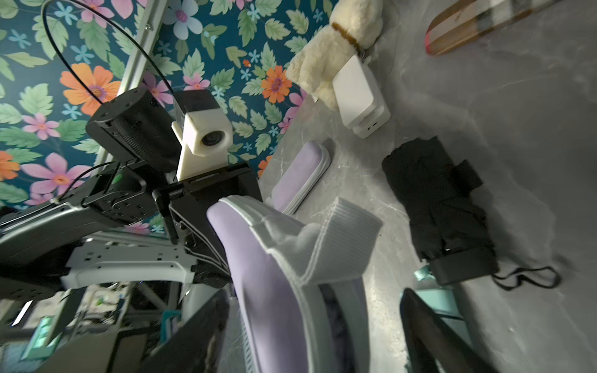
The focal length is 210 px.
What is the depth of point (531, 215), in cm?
20.1
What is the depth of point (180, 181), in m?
0.210
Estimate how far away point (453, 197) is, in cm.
22.2
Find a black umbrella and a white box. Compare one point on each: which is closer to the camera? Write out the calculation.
Black umbrella: at (435, 200), depth ≈ 22.8 cm
White box: at (359, 93), depth ≈ 36.6 cm
Comparison: 22.8 < 36.6
Closer: black umbrella
